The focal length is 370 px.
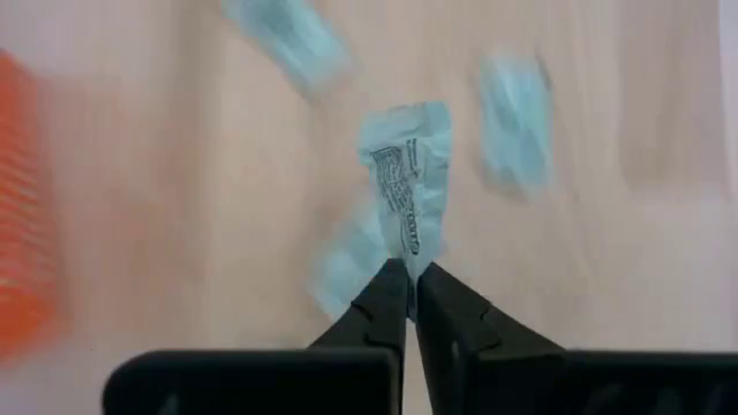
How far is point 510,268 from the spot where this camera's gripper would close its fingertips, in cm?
6.7

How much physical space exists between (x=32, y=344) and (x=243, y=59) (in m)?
0.148

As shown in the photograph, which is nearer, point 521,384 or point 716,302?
point 521,384

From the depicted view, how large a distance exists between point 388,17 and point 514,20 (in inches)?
2.20

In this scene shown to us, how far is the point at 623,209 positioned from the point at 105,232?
220 mm

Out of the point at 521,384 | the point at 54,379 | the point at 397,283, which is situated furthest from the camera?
the point at 54,379

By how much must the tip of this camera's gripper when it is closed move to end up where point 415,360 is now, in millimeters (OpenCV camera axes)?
(7, 43, 44)

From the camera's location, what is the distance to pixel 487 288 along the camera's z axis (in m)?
0.156

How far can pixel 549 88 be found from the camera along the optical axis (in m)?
0.161

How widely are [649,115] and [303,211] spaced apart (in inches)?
6.10

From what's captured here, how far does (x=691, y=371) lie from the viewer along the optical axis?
0.035 metres

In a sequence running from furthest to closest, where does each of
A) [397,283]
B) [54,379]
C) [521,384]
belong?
1. [54,379]
2. [397,283]
3. [521,384]

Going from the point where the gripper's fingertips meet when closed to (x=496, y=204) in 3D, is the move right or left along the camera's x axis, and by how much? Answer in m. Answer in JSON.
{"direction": "right", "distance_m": 0.042}

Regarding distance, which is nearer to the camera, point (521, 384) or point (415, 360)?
point (521, 384)

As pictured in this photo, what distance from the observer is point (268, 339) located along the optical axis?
154 millimetres

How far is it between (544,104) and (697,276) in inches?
3.81

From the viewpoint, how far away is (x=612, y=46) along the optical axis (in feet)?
0.534

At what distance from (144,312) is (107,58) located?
0.111m

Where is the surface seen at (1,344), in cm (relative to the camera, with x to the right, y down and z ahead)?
(-14.5, 5.2, 14.6)

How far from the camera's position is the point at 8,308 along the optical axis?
0.481ft

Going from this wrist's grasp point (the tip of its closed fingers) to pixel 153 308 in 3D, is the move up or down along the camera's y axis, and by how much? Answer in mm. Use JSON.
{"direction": "down", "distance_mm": 22}

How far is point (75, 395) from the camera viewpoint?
0.499ft

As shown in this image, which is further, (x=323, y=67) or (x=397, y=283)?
(x=323, y=67)

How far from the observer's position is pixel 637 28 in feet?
0.536

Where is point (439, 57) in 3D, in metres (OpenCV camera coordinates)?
(0.029, -0.067, 0.162)

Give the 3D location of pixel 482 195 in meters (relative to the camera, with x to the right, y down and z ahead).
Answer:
(0.047, -0.007, 0.158)

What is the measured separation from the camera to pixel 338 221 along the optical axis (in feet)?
0.516
